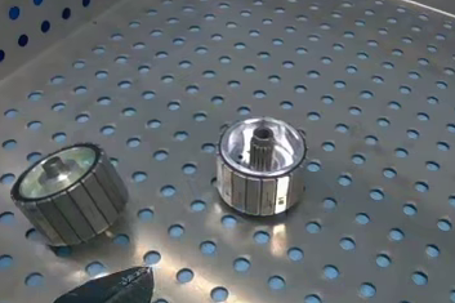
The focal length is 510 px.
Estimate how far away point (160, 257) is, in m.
0.21
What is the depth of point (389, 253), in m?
0.22
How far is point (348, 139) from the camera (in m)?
0.26
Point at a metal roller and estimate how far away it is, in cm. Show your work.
Location: (72, 194)
Edge pixels: (31, 222), (114, 167)
Span in the image = sqrt((114 - 31)^2 + (222 - 167)^2) = 100 px
Physical span: about 3.8 cm
Depth = focal length * physical span / span in the image = 510 * 3.8 / 100 = 19.4 cm
